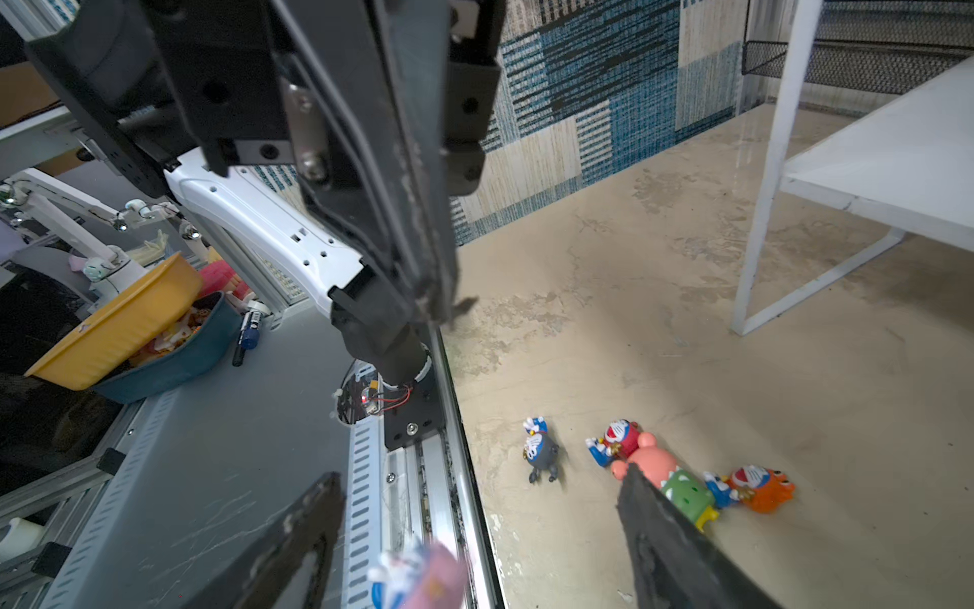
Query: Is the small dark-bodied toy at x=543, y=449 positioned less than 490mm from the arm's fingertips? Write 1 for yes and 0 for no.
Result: 1
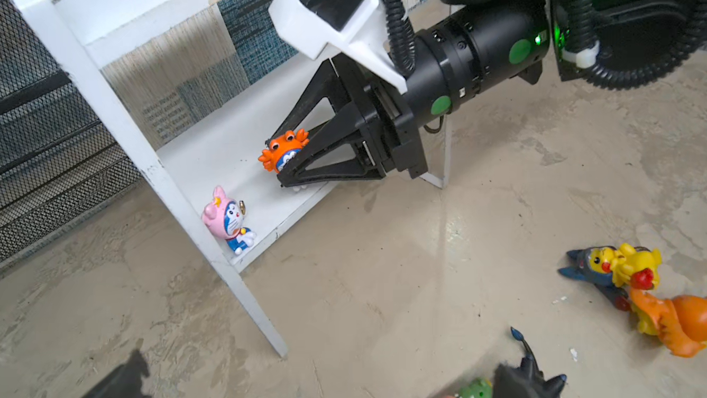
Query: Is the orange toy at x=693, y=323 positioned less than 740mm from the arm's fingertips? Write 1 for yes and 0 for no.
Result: 1
